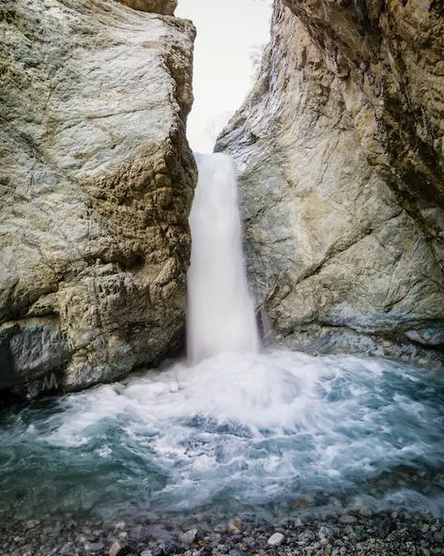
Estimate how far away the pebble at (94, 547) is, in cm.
334.0
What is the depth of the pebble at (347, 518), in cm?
374.6
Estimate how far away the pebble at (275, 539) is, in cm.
344.9
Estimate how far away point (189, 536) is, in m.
3.490
